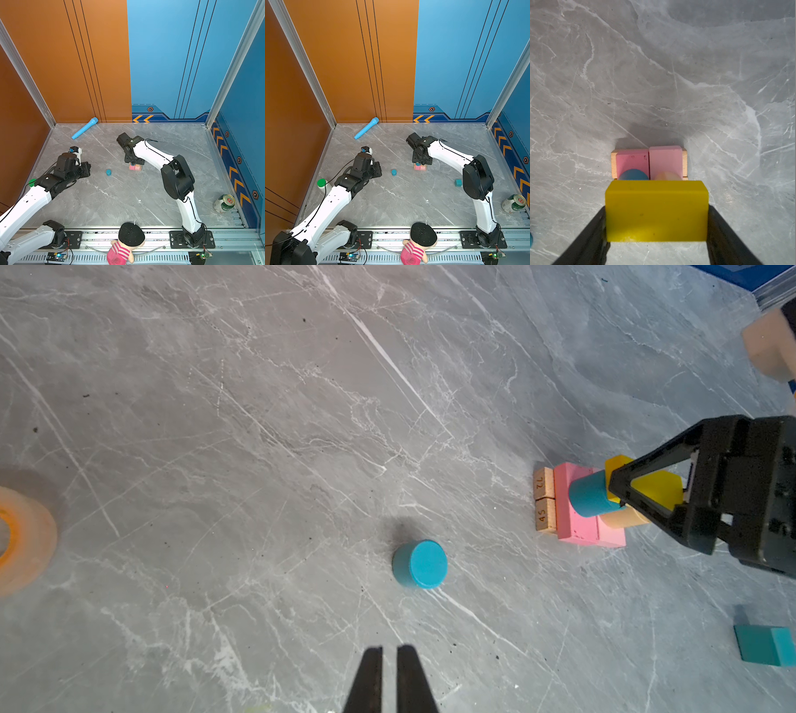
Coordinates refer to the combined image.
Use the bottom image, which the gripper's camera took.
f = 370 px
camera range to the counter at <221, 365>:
25.7 centimeters
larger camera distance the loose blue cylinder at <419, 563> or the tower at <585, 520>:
the tower
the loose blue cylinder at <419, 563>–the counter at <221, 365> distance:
18.7 centimeters
